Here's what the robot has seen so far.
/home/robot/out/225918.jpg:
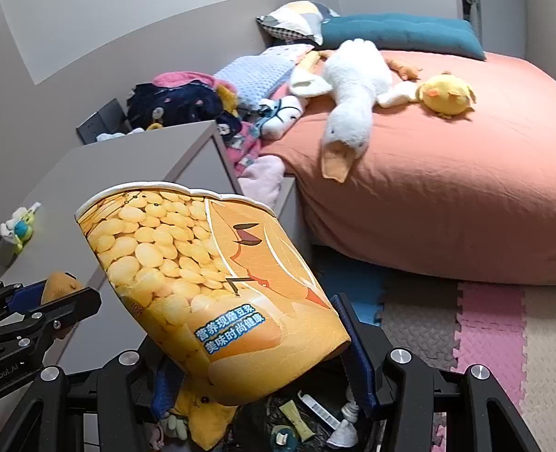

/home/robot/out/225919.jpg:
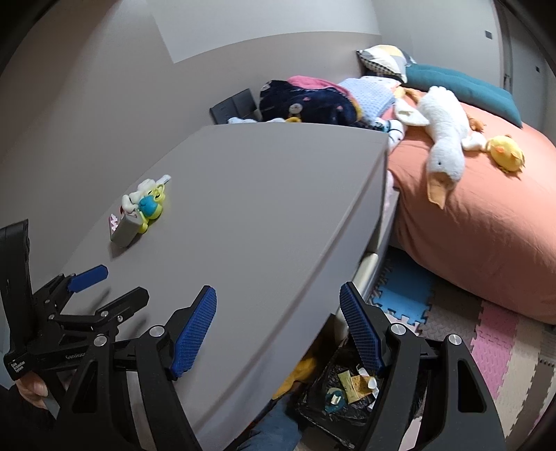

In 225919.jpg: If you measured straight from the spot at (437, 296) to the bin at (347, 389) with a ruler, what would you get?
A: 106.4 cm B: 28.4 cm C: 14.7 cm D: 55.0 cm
D
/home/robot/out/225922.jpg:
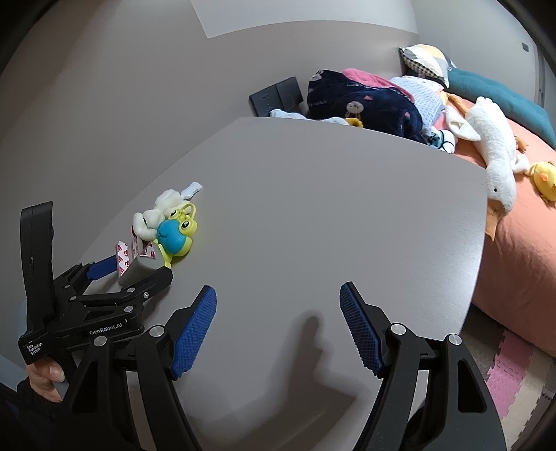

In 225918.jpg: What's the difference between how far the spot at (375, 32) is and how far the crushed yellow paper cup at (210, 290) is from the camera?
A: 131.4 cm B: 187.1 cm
A
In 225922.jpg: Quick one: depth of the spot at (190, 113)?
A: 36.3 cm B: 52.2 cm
A
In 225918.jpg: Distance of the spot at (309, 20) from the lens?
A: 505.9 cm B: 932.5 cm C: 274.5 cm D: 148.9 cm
D
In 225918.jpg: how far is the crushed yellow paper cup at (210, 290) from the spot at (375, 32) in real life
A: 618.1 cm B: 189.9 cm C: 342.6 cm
B
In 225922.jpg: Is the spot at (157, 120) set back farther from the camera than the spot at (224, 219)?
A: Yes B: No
A
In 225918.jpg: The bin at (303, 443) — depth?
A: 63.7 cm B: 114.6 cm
A
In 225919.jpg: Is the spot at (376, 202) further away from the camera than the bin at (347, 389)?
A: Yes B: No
B
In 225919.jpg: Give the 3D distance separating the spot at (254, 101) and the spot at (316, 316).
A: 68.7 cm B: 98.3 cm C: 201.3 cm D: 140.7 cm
A
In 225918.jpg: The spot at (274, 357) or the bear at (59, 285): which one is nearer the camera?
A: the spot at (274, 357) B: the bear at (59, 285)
A
